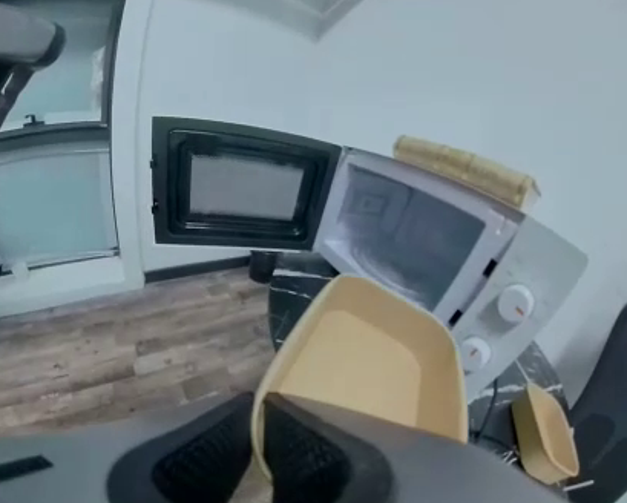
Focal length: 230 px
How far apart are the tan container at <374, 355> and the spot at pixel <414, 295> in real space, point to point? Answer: roughly 284mm
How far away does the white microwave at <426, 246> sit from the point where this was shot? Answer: That's 566mm.
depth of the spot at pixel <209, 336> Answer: Approximately 1022mm.
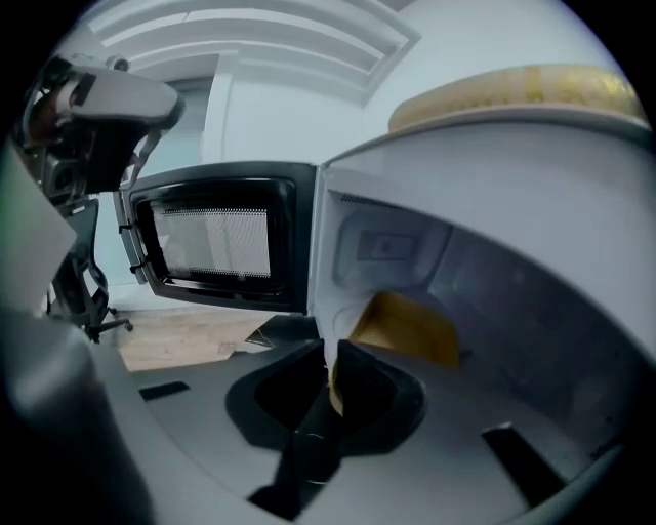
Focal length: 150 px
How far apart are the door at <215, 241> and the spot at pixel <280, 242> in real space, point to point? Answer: roughly 106mm
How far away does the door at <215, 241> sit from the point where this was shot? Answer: That's 207mm.
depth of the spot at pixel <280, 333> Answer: Approximately 243mm.
